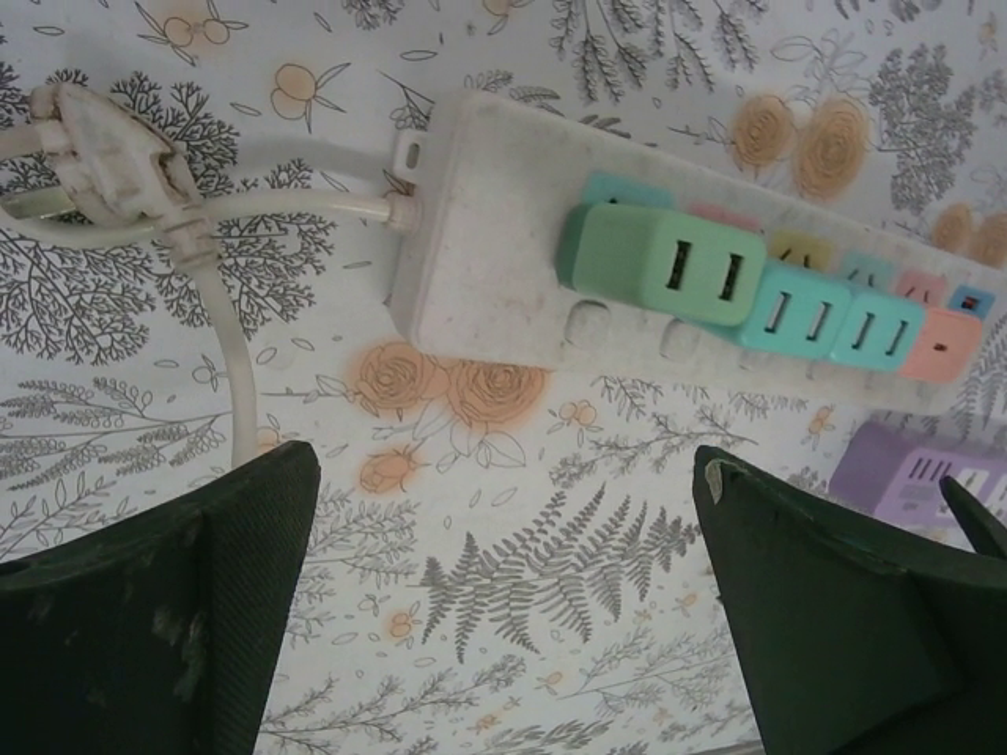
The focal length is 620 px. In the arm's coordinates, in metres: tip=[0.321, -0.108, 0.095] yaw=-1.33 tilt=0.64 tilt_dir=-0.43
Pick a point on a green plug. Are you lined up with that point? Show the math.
Green plug: at (653, 268)
Going straight down, the gripper lands at: (405, 351)
Gap right in the picture ≈ 0.044 m
Gap up in the picture ≈ 0.041 m
Picture right, in the arm's axes = (cos(yaw), sin(yaw)) = (cos(-1.33), sin(-1.33)) = (0.238, -0.971)
Picture up, in the arm's axes = (-sin(yaw), cos(yaw)) = (0.971, 0.238)
Move = gap right * picture right + gap up * picture up = 0.044 * (0.238, -0.971) + 0.041 * (0.971, 0.238) = (0.050, -0.033) m
New position = tip + move = (0.321, -0.108) + (0.050, -0.033) = (0.371, -0.141) m
Distance to move = sqrt(0.050^2 + (-0.033)^2) = 0.060 m
Lined up (within 0.02 m)? 0.060 >= 0.02, so no
